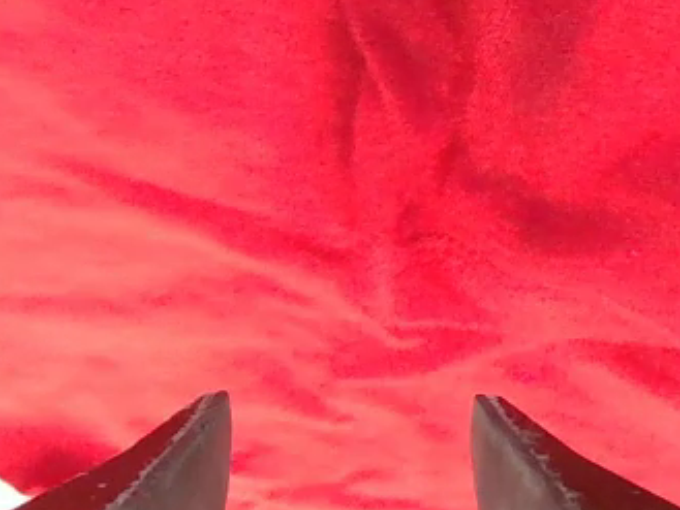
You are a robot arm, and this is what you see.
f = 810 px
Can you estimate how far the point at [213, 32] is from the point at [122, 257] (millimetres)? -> around 84 millimetres
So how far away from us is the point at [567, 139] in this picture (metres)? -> around 0.168 metres
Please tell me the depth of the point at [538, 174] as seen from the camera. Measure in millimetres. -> around 176 millimetres
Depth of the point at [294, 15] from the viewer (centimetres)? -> around 17.2 centimetres
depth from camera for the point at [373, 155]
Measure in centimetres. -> around 18.8 centimetres
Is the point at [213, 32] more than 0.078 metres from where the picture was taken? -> yes
